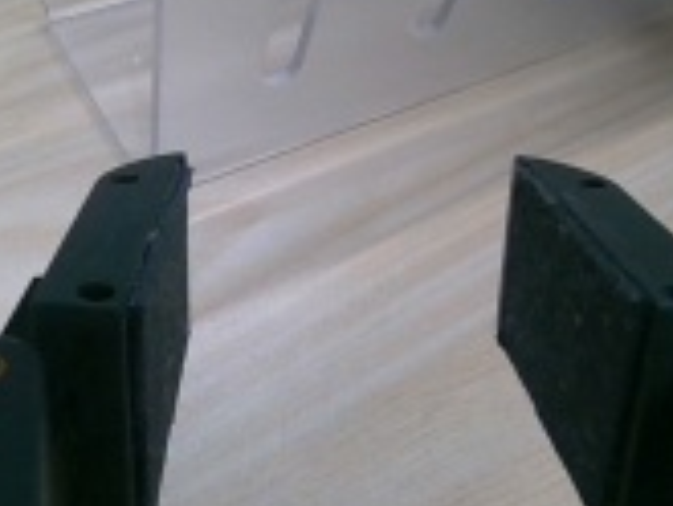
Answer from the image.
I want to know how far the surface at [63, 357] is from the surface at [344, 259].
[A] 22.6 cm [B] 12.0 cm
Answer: [B] 12.0 cm
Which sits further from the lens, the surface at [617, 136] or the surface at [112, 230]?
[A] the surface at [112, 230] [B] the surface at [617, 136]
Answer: [B] the surface at [617, 136]
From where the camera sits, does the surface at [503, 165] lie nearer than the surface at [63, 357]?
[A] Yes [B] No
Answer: [B] No
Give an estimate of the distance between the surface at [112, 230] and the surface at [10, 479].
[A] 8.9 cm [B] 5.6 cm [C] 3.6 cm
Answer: [C] 3.6 cm
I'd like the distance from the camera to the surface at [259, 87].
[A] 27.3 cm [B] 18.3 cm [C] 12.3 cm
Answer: [B] 18.3 cm
